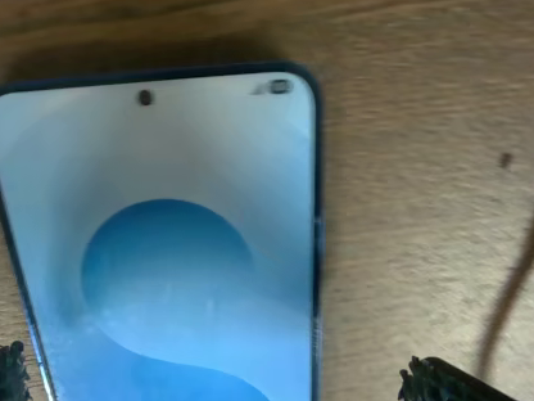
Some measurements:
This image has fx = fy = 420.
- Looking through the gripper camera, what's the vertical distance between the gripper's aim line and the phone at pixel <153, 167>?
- up 0.043 metres
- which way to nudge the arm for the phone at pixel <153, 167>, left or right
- left
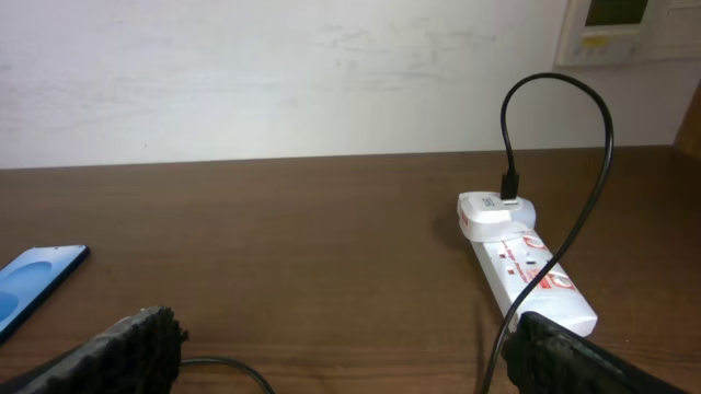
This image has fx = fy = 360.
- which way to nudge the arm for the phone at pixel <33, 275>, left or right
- left
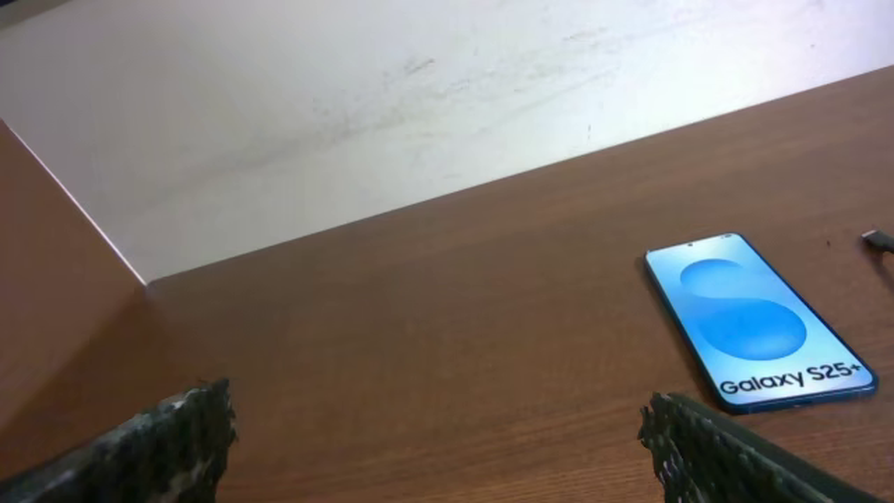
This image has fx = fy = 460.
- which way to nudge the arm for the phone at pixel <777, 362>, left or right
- right
